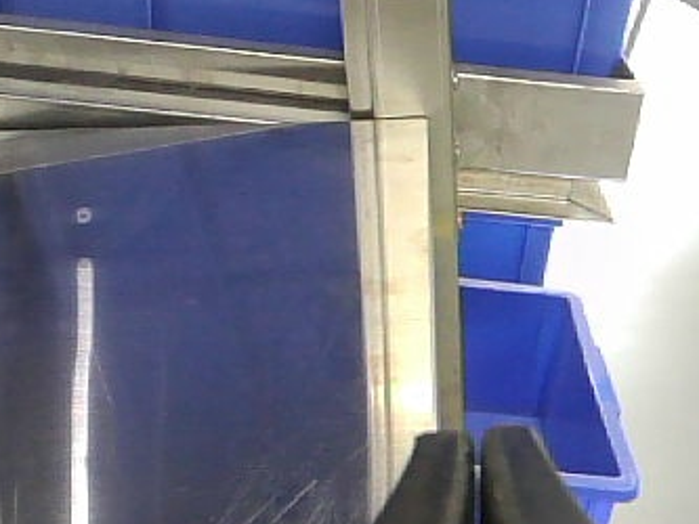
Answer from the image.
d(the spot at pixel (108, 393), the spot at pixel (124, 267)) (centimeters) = 10
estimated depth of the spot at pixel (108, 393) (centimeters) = 41
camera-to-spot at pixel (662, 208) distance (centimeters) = 219
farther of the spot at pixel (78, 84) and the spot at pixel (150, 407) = spot at pixel (78, 84)
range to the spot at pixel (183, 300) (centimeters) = 47
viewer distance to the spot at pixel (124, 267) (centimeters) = 50
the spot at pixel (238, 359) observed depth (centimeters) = 42
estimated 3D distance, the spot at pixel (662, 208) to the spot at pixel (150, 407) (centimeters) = 195
